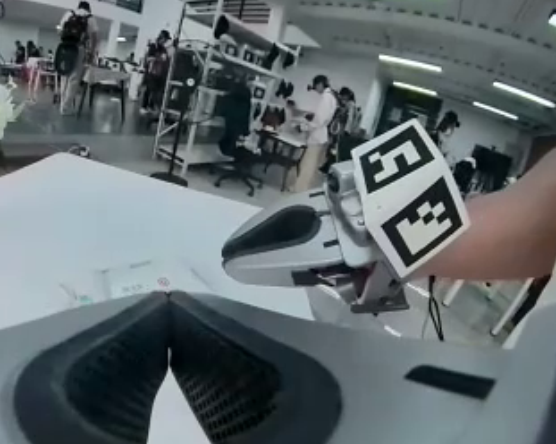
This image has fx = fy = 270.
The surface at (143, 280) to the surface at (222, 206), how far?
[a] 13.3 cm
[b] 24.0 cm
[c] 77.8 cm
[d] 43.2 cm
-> d
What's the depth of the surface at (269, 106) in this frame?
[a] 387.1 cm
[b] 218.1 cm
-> a
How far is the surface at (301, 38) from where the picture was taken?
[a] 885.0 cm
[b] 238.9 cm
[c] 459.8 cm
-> c
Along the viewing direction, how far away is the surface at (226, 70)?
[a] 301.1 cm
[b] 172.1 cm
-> a
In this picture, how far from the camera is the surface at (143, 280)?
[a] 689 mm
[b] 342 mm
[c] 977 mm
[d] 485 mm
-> b
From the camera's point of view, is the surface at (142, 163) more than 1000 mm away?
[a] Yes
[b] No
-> a
